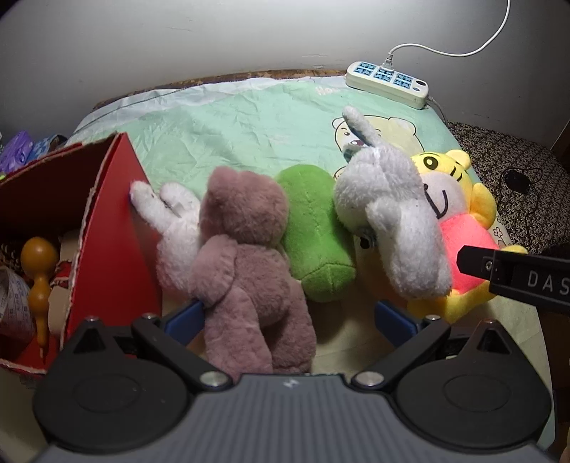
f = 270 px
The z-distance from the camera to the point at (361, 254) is 27.5cm.
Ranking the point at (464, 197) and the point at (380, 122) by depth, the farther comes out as the point at (380, 122).
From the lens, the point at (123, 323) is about 15.6cm away.
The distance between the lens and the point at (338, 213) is 21.0cm.
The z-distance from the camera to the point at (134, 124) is 40.2cm.
